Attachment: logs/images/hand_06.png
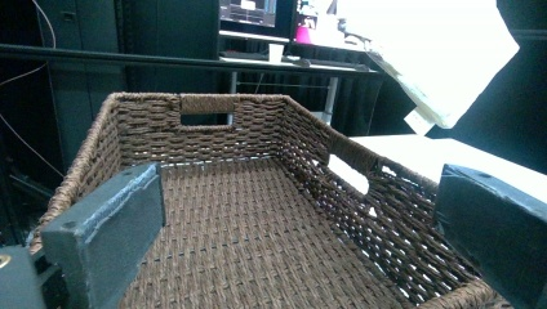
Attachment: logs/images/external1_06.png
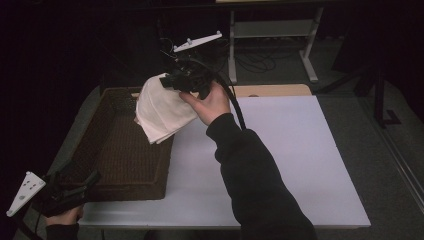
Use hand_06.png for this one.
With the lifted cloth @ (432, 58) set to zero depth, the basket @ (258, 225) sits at twelve centimetres.
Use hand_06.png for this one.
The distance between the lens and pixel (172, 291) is twenty-four centimetres.
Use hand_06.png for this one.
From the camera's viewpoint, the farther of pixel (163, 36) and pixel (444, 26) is pixel (163, 36).
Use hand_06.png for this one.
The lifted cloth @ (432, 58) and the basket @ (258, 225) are twenty-four centimetres apart.
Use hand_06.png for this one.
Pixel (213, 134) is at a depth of forty-four centimetres.
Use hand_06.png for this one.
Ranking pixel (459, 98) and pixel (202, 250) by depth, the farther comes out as pixel (202, 250).
